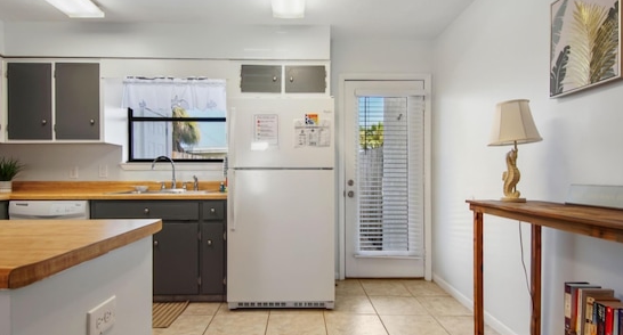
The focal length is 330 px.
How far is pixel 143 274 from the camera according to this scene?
108 cm

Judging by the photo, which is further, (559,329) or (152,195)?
(152,195)

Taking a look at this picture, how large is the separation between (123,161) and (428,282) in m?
3.38

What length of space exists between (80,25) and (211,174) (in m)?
1.86

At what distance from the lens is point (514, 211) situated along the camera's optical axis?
160cm

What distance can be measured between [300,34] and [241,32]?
57 cm

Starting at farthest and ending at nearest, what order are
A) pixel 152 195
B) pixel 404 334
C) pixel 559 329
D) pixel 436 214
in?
pixel 436 214
pixel 152 195
pixel 404 334
pixel 559 329

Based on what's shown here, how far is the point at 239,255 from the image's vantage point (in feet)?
8.96

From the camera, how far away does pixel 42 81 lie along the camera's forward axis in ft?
10.00

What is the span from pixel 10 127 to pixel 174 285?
2.15 m

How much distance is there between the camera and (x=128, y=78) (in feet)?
10.2

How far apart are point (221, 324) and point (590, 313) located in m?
2.19

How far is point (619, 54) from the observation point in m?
1.48

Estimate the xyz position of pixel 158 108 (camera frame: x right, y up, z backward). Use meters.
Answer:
(-1.61, 0.62, -3.43)

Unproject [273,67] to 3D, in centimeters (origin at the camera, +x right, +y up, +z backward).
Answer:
(-37, 95, -315)

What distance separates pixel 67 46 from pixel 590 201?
404 centimetres

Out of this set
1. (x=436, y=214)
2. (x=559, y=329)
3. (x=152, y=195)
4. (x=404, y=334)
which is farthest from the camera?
(x=436, y=214)

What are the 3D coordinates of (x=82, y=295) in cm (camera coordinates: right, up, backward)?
(-55, -31, -78)

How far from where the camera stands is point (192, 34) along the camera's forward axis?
313 cm

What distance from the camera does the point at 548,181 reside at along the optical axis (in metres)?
1.93

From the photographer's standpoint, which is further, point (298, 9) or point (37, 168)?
point (37, 168)

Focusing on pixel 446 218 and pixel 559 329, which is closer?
pixel 559 329

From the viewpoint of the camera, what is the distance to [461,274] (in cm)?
298
